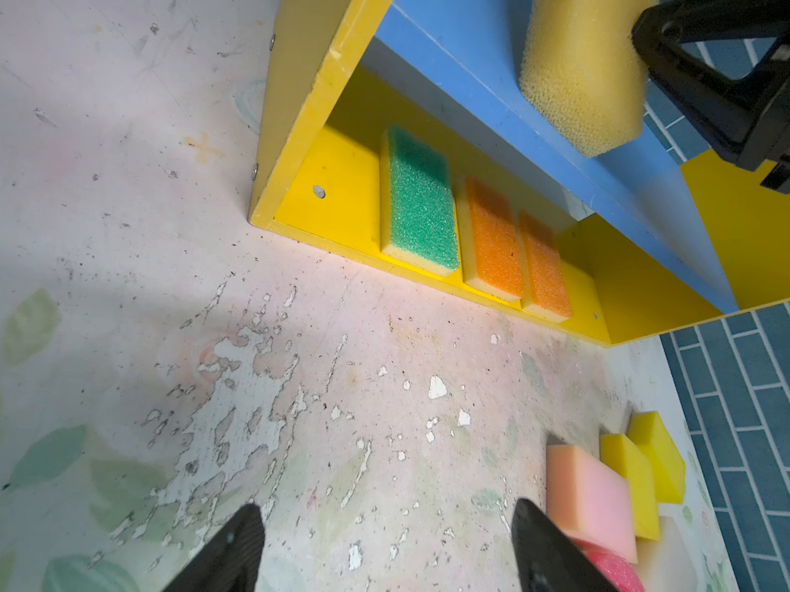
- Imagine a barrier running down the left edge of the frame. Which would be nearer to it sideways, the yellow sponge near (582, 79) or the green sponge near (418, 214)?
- The green sponge.
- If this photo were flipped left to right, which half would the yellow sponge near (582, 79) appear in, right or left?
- Left.
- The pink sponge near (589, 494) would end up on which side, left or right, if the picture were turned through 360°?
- Right.
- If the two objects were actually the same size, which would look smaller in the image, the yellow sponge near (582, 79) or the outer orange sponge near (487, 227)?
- The outer orange sponge.
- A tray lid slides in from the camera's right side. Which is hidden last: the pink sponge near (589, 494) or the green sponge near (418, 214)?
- The green sponge.
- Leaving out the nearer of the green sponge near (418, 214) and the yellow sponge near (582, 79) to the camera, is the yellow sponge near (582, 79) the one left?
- No.
